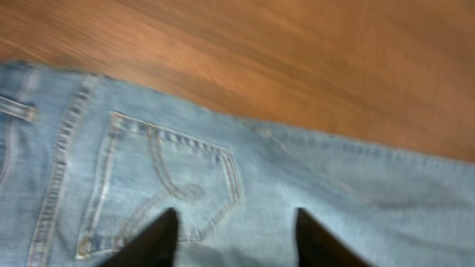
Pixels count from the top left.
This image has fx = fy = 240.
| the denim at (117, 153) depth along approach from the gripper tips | 15.1 cm |
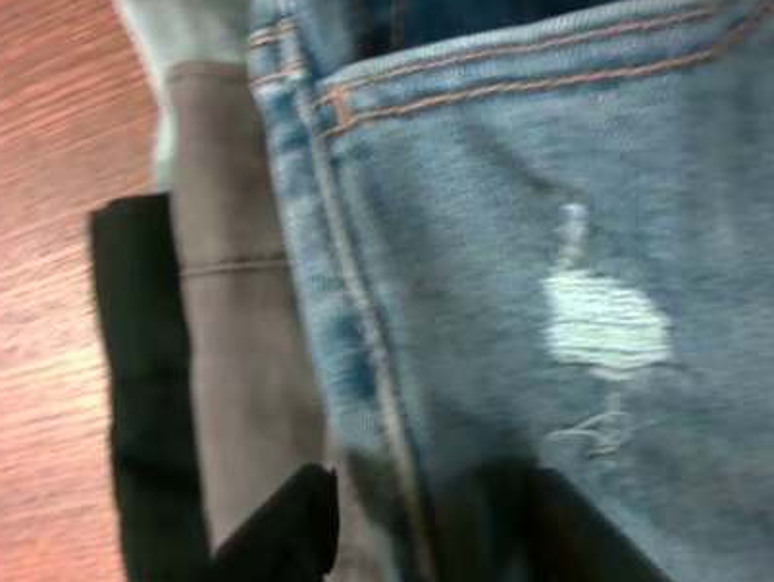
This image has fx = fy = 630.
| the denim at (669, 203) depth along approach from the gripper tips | 3.0 cm |
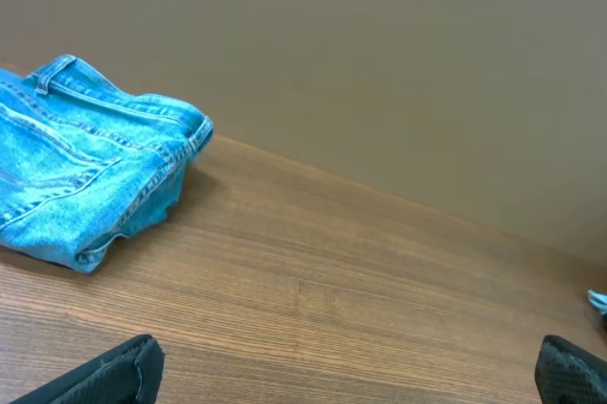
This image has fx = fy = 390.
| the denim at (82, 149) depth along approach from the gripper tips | 25.9 cm |
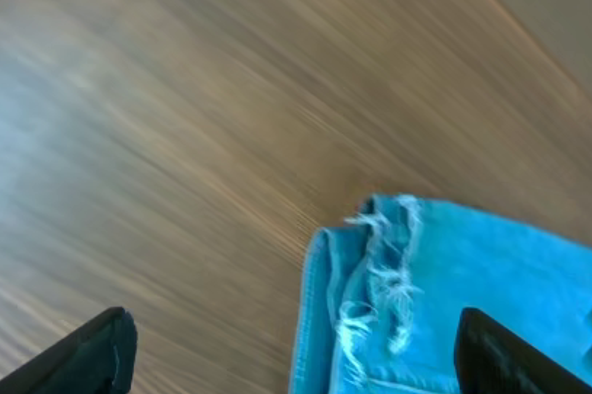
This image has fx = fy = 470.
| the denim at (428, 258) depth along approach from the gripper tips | 24.3 cm |
